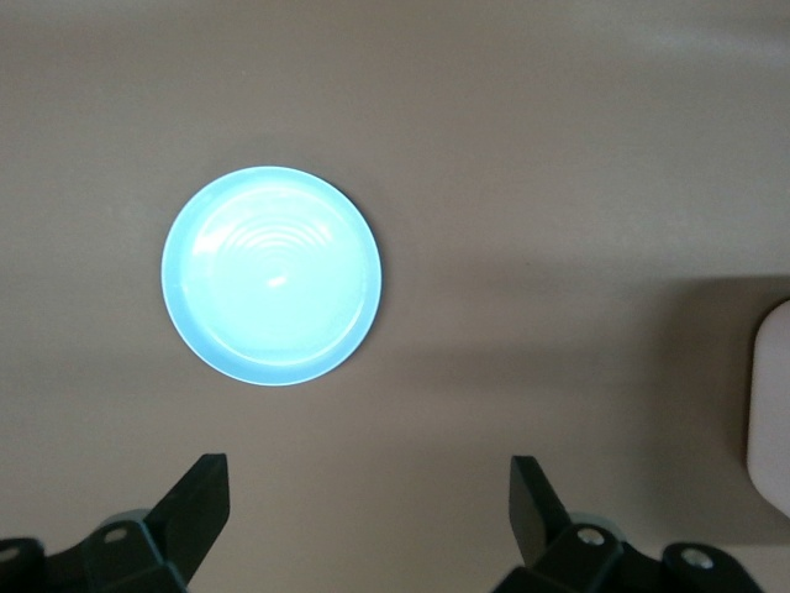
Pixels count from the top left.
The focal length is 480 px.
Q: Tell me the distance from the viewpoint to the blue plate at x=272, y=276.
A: approx. 41.7 cm
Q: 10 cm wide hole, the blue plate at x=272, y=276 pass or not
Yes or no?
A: no
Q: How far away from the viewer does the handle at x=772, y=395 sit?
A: approx. 39.9 cm
